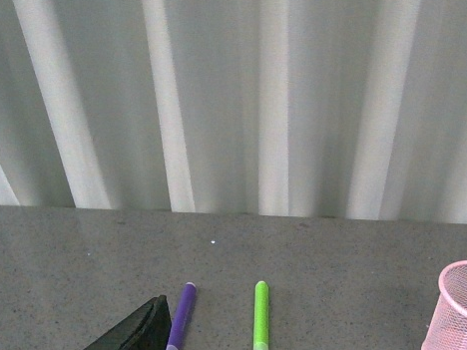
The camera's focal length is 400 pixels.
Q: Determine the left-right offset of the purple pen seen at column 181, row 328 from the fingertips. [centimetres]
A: Best guess: 12.7 cm to the left.
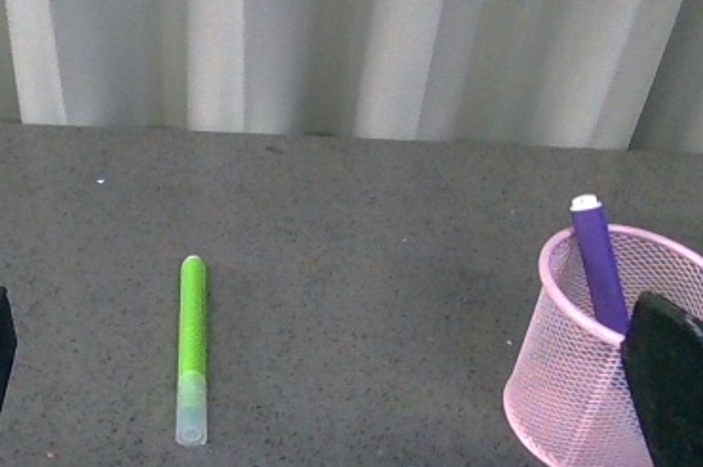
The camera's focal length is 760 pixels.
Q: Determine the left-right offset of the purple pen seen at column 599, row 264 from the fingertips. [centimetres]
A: Best guess: 16.6 cm to the right.
